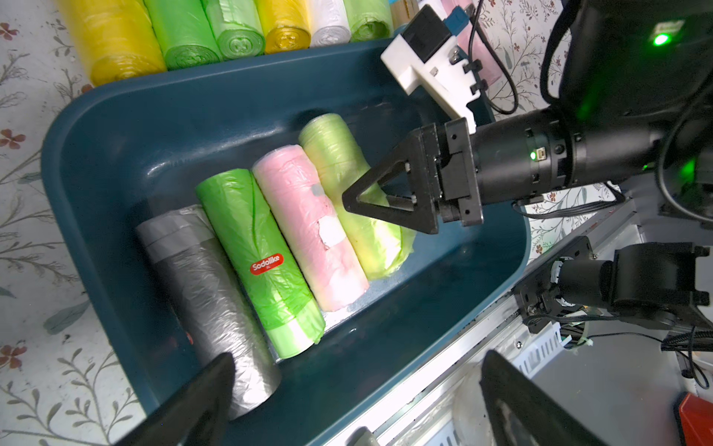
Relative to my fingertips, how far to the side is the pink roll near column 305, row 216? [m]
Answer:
left: 0.040 m
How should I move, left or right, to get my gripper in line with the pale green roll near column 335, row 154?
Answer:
left
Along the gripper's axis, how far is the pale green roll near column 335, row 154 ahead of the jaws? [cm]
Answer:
roughly 15.3 cm
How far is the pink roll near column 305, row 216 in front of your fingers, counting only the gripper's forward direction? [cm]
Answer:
roughly 11.6 cm
